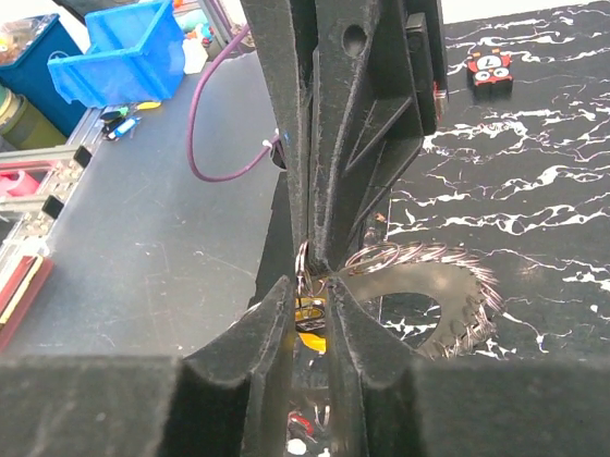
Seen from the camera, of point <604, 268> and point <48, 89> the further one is point <48, 89>.
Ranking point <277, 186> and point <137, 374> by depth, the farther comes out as point <277, 186>.
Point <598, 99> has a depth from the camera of 50.3 centimetres.
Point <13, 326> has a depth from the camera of 57.3 centimetres.
